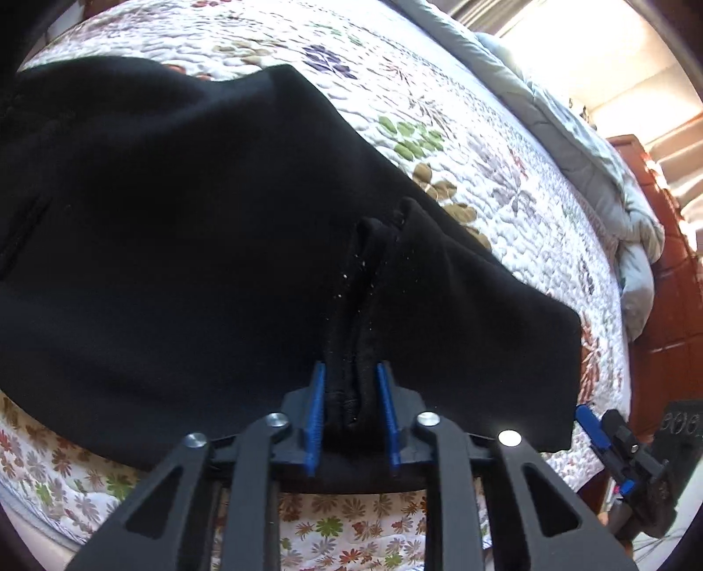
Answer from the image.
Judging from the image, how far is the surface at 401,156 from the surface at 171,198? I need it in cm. 18.2 cm
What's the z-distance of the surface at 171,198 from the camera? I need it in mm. 95 mm
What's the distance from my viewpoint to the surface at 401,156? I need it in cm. 20.4 cm
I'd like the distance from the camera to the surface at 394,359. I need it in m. 0.126 m
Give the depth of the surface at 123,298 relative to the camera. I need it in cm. 8.3 cm
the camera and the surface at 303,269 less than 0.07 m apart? nope
